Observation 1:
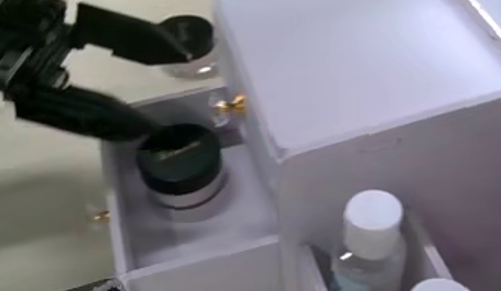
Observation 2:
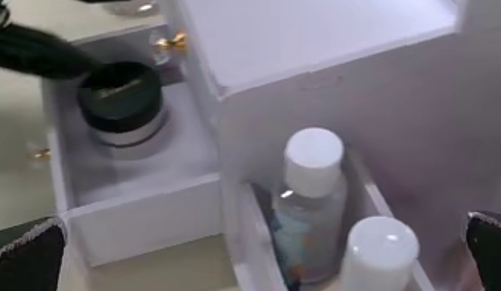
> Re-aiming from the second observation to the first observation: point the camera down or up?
Up
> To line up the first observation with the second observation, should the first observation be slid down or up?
Up
